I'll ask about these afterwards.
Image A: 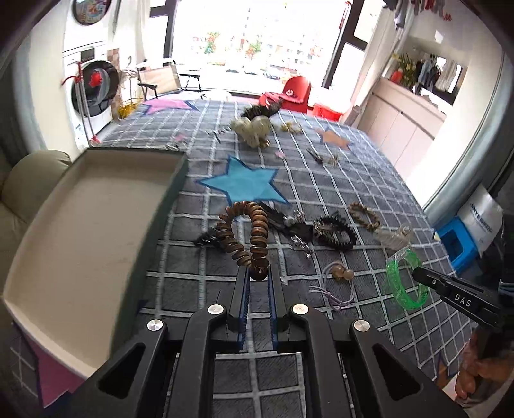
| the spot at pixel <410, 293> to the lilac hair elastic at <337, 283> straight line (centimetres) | 13.9 |
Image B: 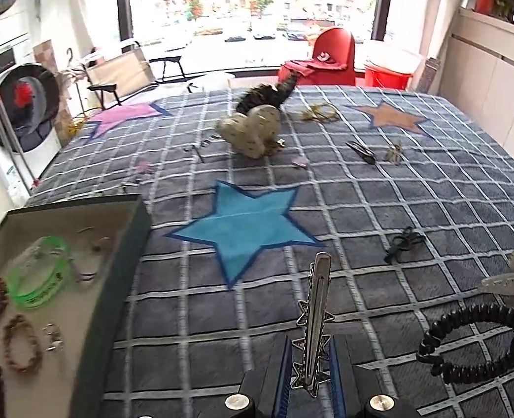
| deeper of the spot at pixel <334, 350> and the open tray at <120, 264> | open tray at <120, 264> |
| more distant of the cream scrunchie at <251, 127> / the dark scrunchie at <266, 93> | dark scrunchie |
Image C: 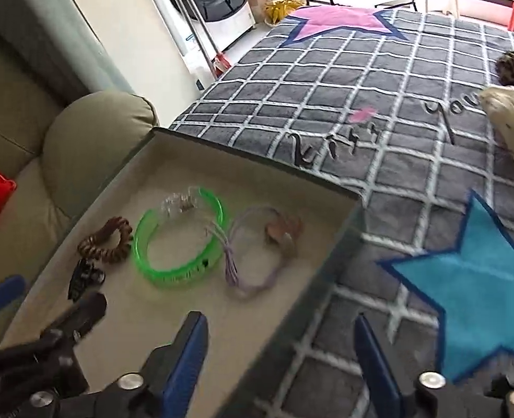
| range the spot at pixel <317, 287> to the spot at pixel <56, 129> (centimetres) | 76.8 |
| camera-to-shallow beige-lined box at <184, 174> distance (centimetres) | 27.2 |
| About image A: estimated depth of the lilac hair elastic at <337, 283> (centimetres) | 21.2 |
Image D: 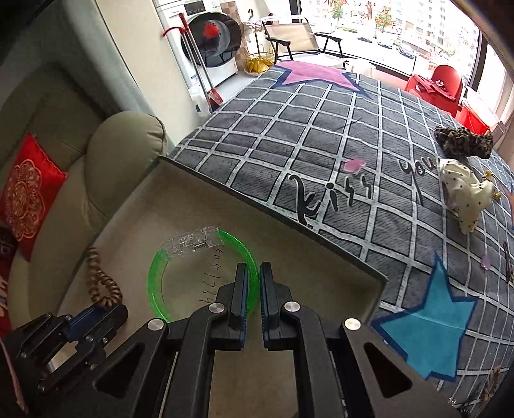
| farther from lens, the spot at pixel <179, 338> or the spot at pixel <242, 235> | spot at pixel <242, 235> |
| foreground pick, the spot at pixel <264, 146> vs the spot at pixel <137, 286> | spot at pixel <137, 286> |
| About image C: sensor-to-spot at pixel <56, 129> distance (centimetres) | 66.4 |
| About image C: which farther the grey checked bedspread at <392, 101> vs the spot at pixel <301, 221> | grey checked bedspread at <392, 101> |
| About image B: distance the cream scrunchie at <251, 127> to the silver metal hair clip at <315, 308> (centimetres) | 26.1 |
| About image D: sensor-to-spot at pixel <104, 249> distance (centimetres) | 15.4 |
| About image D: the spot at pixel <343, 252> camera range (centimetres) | 10.2 |
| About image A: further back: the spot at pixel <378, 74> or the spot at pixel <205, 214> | spot at pixel <378, 74> |
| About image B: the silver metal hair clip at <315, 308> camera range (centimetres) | 12.1 |
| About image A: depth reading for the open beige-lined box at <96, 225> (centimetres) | 18.9 |
